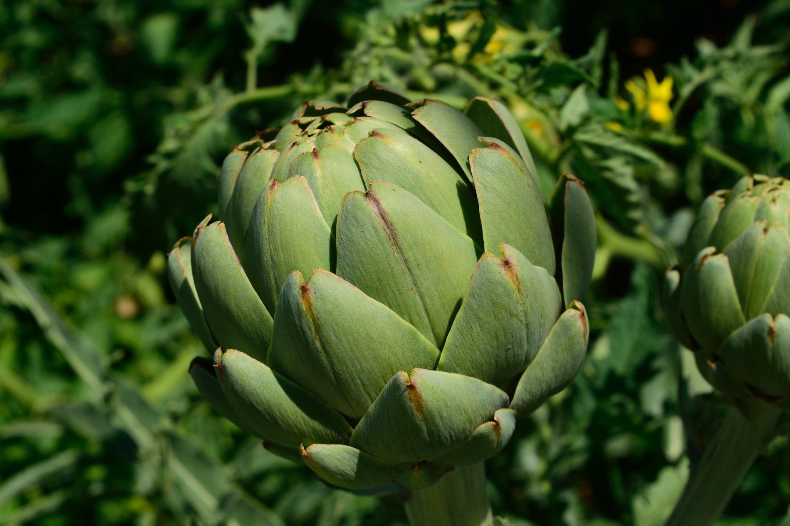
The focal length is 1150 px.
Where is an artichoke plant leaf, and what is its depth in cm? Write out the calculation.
Location: (342, 341)
Edge pixels: (276, 313), (430, 368)
Apparent size = √((430 − 276)² + (368 − 313)²) = 164 px
True size ≈ 3.7 cm
Depth = focal length × true size / apparent size = 1150 × 3.7 / 164 = 25.9 cm
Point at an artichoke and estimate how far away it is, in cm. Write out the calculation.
Location: (386, 287)
Edge pixels: (190, 366), (592, 215)
Apparent size = √((592 − 190)² + (366 − 215)²) = 429 px
True size ≈ 10.0 cm
Depth = focal length × true size / apparent size = 1150 × 10.0 / 429 = 26.8 cm
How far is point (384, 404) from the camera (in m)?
0.259
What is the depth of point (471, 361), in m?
0.263
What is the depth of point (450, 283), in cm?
26.8
